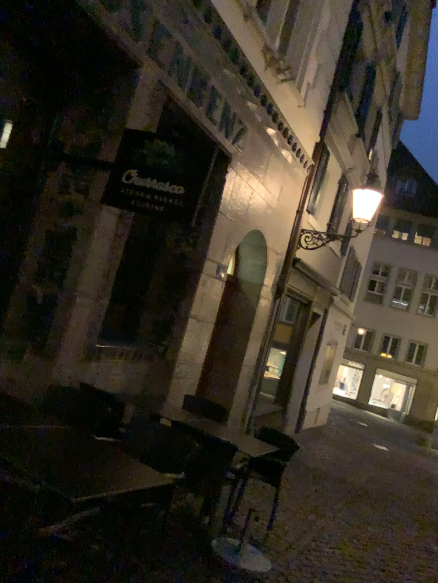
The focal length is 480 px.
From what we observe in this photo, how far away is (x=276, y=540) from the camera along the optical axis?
13.1ft

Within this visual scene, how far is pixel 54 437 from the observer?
2291 mm

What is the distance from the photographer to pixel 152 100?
3.98 meters

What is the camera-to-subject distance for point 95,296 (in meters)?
3.89

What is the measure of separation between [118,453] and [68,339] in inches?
63.2

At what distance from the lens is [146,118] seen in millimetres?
3920

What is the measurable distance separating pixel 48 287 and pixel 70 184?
83 cm

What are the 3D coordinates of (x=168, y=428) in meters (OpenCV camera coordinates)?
(-0.32, 0.94, 3.15)

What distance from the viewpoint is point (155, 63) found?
13.0ft

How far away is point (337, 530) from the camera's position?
183 inches

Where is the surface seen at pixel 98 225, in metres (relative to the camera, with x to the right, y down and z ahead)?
(-0.93, -0.46, 3.73)

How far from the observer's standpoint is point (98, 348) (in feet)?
14.7

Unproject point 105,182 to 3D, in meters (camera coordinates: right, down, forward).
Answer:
(-0.84, -0.76, 3.56)

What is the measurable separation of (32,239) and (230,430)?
2.31m

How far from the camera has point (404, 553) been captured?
4535 millimetres
